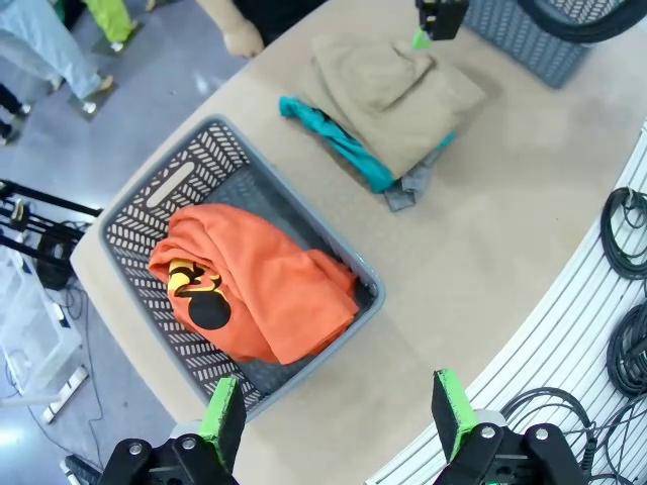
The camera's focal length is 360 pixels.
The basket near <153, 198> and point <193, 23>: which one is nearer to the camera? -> basket near <153, 198>
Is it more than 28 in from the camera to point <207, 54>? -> yes
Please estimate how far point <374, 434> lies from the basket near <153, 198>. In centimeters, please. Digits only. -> 43.0
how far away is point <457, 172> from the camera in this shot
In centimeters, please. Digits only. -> 48.5
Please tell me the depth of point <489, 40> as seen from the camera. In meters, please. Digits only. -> 0.508
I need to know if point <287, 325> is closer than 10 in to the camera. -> no
